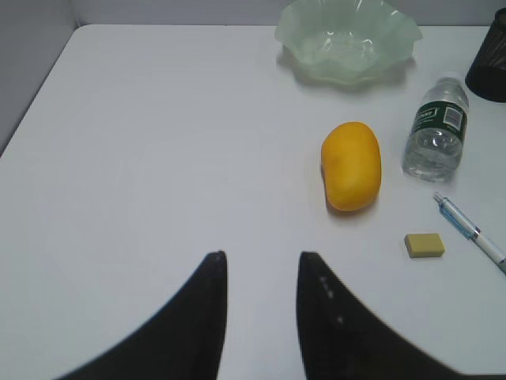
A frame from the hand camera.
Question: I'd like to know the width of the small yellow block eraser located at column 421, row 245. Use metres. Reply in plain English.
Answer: A grasp on the small yellow block eraser located at column 421, row 245 requires a jaw opening of about 0.02 m.

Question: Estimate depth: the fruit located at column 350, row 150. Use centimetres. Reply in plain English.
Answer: The fruit located at column 350, row 150 sits 41 cm from the camera.

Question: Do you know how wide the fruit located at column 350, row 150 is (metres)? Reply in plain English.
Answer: The physical width of the fruit located at column 350, row 150 comes out to 0.06 m.

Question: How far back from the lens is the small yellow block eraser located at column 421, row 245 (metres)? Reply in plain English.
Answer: In camera coordinates, the small yellow block eraser located at column 421, row 245 has a depth of 0.39 m.

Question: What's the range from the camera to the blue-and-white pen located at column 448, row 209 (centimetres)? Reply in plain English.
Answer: Relative to the camera, the blue-and-white pen located at column 448, row 209 sits at a depth of 42 cm.

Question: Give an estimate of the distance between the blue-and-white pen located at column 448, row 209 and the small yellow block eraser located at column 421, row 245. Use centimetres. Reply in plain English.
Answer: The actual distance between the blue-and-white pen located at column 448, row 209 and the small yellow block eraser located at column 421, row 245 is close to 6 cm.

